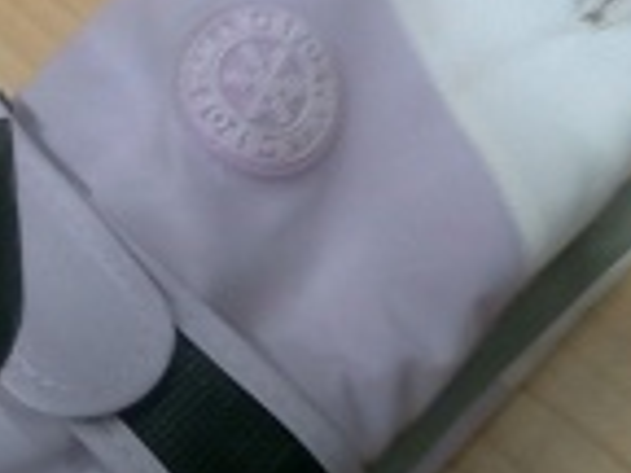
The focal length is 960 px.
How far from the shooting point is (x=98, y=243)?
14.0 cm

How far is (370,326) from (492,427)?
6.7 cm

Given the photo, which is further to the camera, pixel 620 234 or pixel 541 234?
pixel 620 234

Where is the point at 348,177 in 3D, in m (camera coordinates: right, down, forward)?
(0.005, -0.010, 0.158)

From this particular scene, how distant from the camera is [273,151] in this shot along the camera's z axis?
15.3 centimetres

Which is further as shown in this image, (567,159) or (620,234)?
(620,234)

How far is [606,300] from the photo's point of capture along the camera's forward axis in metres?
0.22

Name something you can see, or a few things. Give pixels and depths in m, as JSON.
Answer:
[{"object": "glove", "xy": [352, 116], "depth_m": 0.161}]

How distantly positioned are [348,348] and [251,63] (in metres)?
0.05

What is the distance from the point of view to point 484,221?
0.16m

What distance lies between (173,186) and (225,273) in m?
0.02

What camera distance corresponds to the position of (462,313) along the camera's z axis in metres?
0.15

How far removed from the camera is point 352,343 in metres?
0.15

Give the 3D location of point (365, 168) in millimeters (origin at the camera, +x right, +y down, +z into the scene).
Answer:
(8, -12, 159)

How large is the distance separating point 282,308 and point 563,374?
8.5cm

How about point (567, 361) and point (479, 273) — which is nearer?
point (479, 273)

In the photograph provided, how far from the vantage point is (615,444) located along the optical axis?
202 mm

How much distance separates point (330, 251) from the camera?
0.504ft
